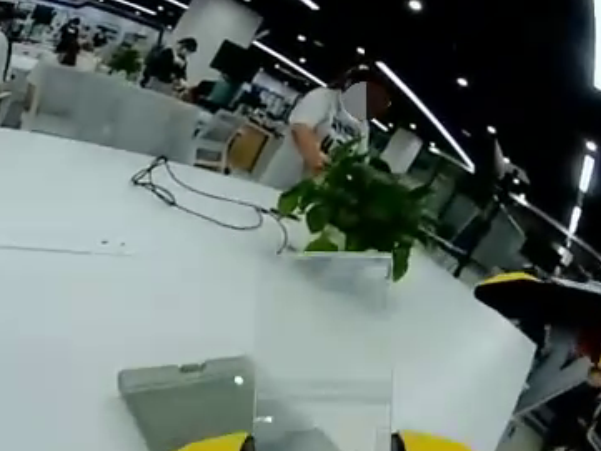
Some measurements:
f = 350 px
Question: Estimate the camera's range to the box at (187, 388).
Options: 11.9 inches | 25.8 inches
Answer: 11.9 inches

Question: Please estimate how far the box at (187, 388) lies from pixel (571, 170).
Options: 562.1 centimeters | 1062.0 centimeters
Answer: 562.1 centimeters

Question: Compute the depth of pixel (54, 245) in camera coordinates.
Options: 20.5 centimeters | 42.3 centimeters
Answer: 42.3 centimeters

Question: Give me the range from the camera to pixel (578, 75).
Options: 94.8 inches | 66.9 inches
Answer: 94.8 inches

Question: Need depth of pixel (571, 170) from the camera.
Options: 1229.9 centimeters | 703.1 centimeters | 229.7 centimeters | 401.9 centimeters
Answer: 401.9 centimeters

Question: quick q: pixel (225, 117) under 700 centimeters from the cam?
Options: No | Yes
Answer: Yes

